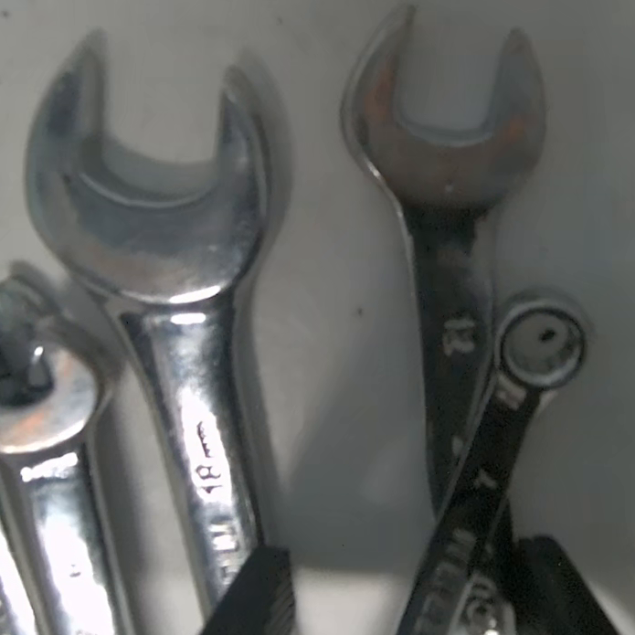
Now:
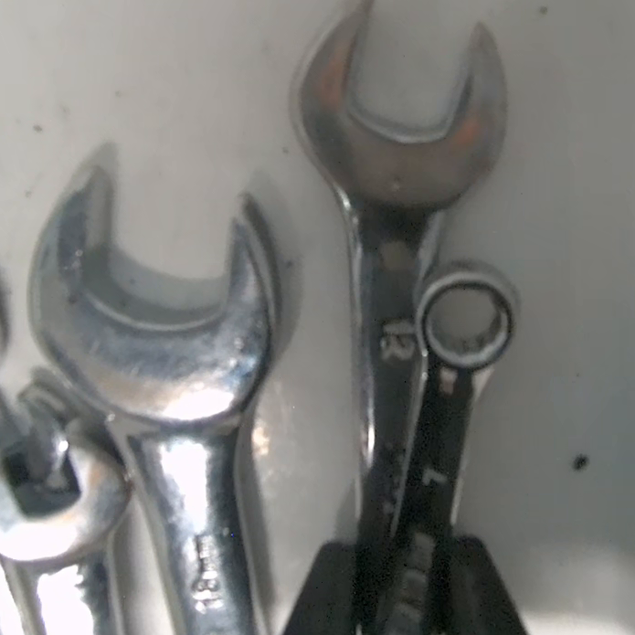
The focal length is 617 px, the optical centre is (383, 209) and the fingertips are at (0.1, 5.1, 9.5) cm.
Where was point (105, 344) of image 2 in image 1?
[98, 221]
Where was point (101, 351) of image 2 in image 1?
[94, 228]
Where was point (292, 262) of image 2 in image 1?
[282, 143]
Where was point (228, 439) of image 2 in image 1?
[225, 319]
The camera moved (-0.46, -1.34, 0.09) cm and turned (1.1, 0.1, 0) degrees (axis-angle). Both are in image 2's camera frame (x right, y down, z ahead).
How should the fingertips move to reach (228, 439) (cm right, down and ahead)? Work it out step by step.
Match in image 1: (225, 319)
Lens distortion: small, but non-square pixels can throw off triangulation
Depth by eye ≈ 9.2 cm
Right of the camera ≈ -2.3 cm
Down from the camera ≈ 3.2 cm
From the fingertips = (right, down, depth) - fingertips = (-2.3, 3.2, 9.2) - (0.1, 5.1, 9.5) = (-2.4, -1.9, -0.3) cm
Between the fingers? maybe
